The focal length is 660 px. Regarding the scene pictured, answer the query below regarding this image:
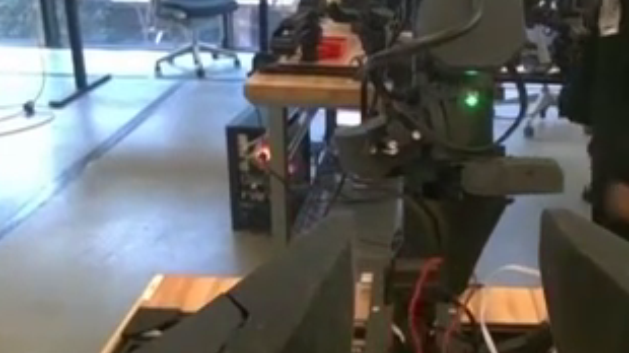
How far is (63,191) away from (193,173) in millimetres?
613

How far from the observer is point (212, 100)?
460.7cm

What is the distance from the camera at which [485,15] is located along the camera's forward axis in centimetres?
37.1

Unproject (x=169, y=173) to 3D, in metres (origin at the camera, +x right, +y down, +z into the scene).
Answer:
(-0.737, -0.023, 3.524)

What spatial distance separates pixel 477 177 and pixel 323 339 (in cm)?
32.8

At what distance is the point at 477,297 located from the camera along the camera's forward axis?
0.973 metres

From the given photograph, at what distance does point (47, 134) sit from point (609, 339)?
14.157ft

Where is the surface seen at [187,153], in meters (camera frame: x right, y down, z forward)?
(-0.694, -0.137, 3.776)

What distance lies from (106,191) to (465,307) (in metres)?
2.711

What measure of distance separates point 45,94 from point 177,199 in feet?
6.589

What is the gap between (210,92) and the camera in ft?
15.598

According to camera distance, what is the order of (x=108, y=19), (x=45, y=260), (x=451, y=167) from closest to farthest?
(x=451, y=167) < (x=45, y=260) < (x=108, y=19)

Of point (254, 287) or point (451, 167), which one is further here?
point (451, 167)

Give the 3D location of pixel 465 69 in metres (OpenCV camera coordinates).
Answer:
(0.092, -0.065, 0.388)

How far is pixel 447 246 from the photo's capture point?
46.2 cm

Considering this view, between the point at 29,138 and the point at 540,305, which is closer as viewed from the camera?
the point at 540,305

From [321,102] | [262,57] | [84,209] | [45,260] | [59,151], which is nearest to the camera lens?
[321,102]

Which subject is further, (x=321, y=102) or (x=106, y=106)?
(x=106, y=106)

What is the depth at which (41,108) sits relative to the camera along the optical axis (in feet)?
14.713

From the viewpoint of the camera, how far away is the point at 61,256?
2.813 m

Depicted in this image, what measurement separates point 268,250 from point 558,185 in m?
2.423

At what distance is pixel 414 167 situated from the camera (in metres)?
0.435

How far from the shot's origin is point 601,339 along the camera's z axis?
0.268ft
